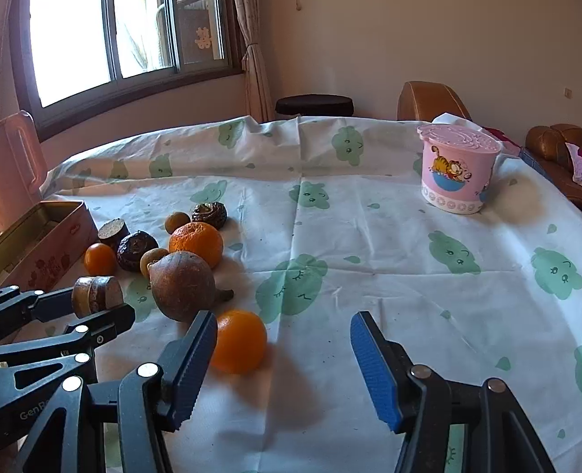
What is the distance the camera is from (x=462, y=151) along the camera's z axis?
23.2cm

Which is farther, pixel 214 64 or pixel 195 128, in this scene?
pixel 214 64

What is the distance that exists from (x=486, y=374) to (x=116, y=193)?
0.49m

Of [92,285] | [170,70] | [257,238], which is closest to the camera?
[92,285]

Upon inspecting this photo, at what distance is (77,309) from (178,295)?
74 millimetres

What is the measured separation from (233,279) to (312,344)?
0.08m

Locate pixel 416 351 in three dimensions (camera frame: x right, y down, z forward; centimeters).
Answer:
(8.0, 7.2, 15.1)

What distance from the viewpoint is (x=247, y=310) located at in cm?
18.8

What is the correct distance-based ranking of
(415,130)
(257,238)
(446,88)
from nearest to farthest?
1. (257,238)
2. (415,130)
3. (446,88)

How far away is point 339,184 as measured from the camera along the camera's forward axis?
0.34m

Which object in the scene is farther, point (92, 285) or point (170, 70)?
point (170, 70)

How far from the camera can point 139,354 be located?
0.509 feet

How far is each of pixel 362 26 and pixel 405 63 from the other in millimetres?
472

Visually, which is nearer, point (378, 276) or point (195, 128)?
point (378, 276)

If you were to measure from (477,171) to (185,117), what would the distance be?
1812 mm

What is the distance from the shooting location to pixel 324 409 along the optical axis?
0.415ft

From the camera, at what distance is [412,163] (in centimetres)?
35.3

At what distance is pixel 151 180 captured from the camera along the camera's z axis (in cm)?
37.7

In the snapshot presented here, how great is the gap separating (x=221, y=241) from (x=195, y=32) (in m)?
2.19

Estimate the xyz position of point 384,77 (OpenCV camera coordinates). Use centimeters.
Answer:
(79.1, -134.0, 195.5)

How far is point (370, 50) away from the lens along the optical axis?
6.104 ft

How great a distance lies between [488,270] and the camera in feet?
0.65

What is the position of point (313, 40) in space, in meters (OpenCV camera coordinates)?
(0.206, -1.716, 1.971)
